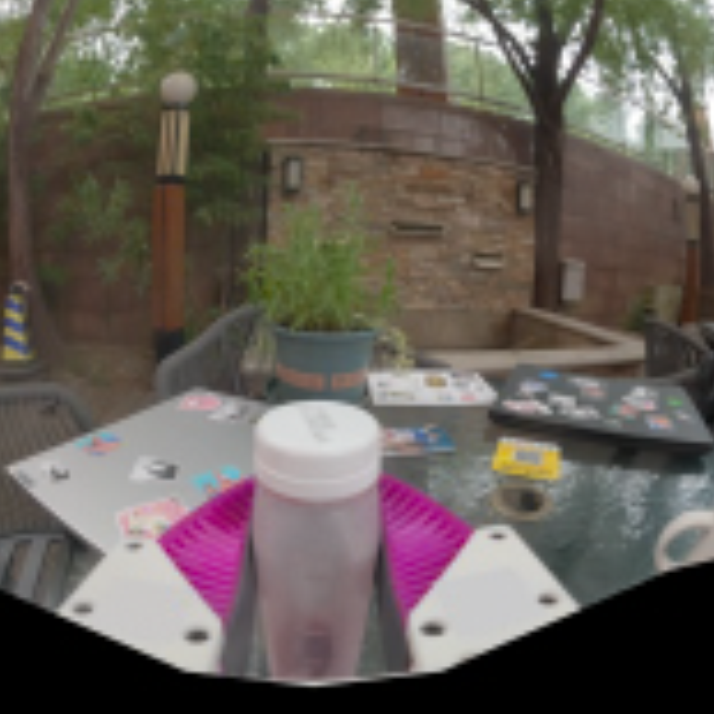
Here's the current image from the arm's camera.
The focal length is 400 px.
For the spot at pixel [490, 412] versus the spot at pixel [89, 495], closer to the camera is the spot at pixel [89, 495].
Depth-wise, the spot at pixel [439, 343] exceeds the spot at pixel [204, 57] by 1.63m.
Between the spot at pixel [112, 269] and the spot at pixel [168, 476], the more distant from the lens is the spot at pixel [112, 269].
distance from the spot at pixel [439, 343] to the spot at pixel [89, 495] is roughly 3.51m
